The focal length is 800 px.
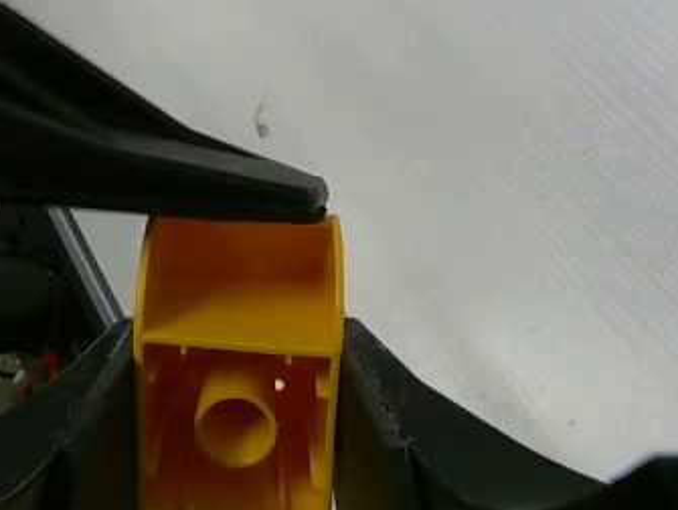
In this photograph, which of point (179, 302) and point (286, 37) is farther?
point (286, 37)

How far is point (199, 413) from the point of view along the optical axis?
0.12 m

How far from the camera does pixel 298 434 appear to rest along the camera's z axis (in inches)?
5.18

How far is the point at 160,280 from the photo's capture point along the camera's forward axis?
0.418 ft

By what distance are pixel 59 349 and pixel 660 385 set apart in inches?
12.90

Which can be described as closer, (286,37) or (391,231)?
(391,231)

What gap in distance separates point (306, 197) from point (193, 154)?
0.063ft

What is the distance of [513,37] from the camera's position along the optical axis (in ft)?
1.09

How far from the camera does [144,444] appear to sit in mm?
124

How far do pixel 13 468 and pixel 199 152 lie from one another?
0.06 metres

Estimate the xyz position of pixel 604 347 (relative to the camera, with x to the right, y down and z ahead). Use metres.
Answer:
(0.096, 0.034, 0.309)

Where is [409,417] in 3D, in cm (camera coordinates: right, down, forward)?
(0.8, 1.9, 9.5)

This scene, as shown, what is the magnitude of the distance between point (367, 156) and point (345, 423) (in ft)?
0.85

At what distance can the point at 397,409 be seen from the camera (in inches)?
3.87

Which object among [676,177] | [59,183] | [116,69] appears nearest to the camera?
[59,183]

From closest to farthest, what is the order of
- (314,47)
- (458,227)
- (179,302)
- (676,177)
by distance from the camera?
(179,302) < (676,177) < (458,227) < (314,47)

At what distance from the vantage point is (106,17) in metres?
0.47

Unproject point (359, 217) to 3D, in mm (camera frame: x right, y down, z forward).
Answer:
(8, -17, 366)

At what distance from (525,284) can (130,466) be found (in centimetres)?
23.2

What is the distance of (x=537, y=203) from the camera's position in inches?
12.75

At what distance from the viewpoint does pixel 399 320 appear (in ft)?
1.16

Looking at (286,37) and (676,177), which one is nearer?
(676,177)

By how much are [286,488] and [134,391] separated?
3.0cm
